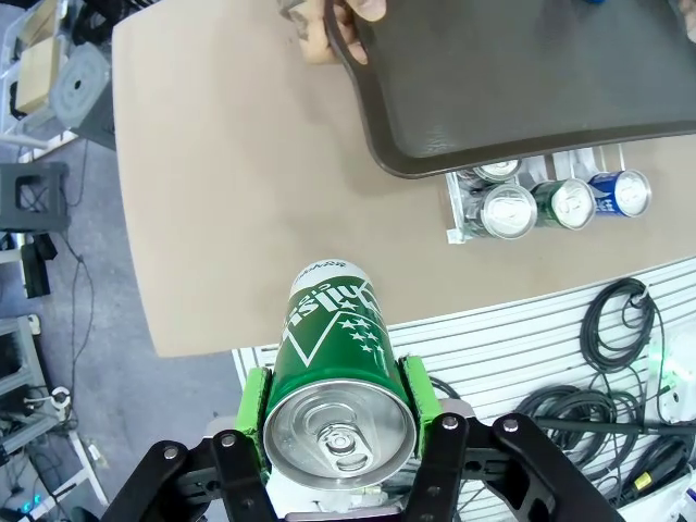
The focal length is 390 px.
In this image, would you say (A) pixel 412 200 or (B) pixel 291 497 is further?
(B) pixel 291 497

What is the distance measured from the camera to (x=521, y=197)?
0.35 metres

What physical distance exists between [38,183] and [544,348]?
2.14 m

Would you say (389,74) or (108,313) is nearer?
(389,74)

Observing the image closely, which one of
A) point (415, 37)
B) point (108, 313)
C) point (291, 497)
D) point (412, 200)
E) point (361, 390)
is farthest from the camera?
point (108, 313)

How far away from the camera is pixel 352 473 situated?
0.12 meters

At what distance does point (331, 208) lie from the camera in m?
0.52

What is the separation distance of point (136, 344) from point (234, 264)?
135.4 centimetres

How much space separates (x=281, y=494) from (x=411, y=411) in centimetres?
55.5

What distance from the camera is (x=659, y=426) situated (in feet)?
2.00

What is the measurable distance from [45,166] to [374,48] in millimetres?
1868

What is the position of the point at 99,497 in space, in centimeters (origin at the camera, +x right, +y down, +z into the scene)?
(-147.3, 137.6, 171.2)

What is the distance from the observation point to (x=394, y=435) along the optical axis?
121mm

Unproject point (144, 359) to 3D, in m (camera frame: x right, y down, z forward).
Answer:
(-0.922, 0.424, 1.591)

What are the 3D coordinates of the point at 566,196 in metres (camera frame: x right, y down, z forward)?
(0.222, -0.071, 0.355)

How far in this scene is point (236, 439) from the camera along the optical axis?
102 mm

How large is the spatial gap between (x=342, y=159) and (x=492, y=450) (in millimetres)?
464

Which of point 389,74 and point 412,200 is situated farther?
point 412,200

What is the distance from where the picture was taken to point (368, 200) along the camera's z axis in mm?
518

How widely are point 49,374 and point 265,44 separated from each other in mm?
2143

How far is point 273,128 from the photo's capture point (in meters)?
0.52

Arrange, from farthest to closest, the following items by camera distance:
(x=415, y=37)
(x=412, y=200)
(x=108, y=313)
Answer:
1. (x=108, y=313)
2. (x=412, y=200)
3. (x=415, y=37)

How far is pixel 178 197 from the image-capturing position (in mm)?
546
